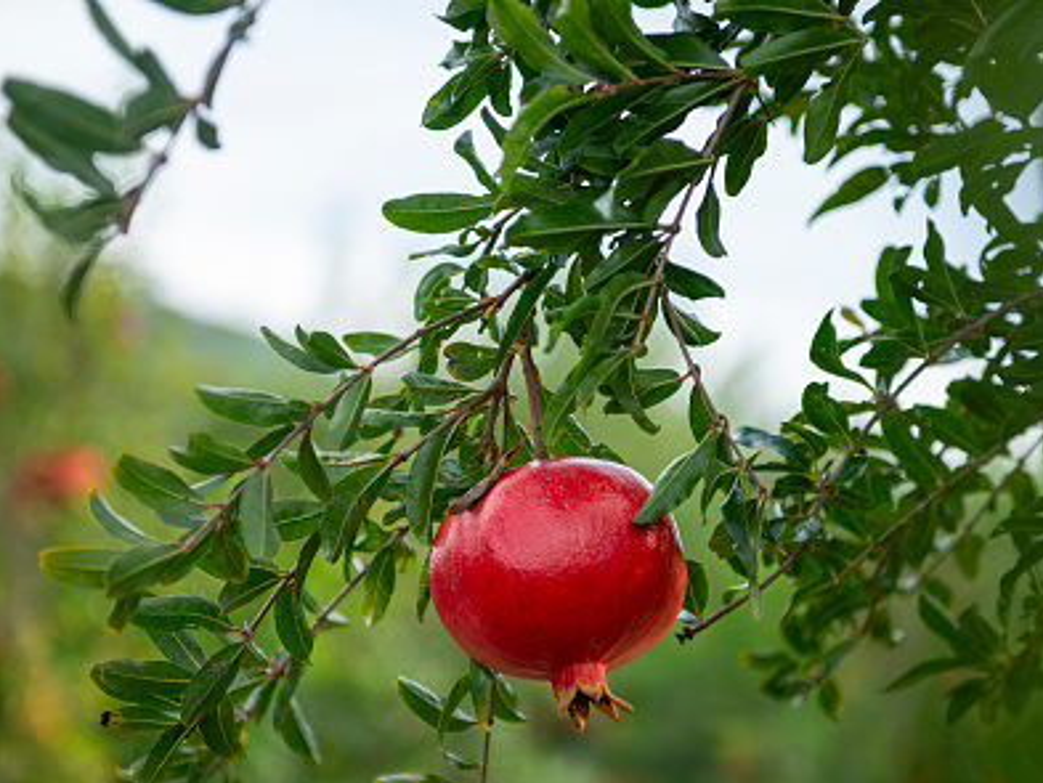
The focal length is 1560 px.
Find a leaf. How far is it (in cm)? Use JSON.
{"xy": [70, 118], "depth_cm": 45.1}
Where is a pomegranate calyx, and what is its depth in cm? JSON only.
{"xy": [587, 694], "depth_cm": 58.4}
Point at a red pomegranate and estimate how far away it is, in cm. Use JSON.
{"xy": [561, 577], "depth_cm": 55.9}
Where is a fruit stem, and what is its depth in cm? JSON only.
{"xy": [532, 391], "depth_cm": 60.9}
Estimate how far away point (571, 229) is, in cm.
54.9
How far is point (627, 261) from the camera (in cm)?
56.3
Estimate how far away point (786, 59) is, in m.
0.553
